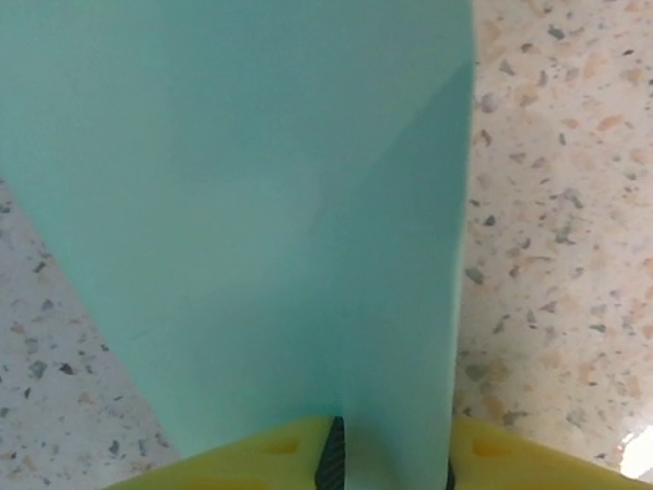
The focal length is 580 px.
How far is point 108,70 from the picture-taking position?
99mm

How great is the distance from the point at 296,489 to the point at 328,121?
0.05 metres

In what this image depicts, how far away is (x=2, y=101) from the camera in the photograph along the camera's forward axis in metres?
0.10

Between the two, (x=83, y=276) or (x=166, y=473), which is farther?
(x=83, y=276)

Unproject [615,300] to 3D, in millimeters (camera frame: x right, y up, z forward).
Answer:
(45, -9, 86)

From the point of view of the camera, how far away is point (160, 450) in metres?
0.11

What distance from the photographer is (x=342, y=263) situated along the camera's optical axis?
0.311 ft

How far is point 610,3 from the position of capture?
0.08 meters

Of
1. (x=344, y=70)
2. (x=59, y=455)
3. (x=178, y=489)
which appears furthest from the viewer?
(x=59, y=455)

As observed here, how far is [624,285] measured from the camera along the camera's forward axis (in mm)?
86

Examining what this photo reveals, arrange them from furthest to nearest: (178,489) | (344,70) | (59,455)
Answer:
1. (59,455)
2. (344,70)
3. (178,489)

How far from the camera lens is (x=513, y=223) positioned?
0.09 meters

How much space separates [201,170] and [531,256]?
5.6cm

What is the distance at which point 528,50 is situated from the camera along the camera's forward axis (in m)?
0.09

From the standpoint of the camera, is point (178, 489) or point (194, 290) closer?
point (178, 489)

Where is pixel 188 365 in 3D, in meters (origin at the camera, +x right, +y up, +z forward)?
(-0.024, -0.021, 0.102)

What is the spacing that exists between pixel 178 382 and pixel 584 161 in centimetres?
7.7

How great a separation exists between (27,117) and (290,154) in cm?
4.7

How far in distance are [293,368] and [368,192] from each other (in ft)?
0.11

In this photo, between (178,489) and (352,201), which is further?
(352,201)

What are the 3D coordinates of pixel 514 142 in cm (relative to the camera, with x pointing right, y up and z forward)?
(2.9, 1.6, 8.7)

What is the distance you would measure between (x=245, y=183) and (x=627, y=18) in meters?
0.07

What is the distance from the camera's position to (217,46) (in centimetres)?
9.5
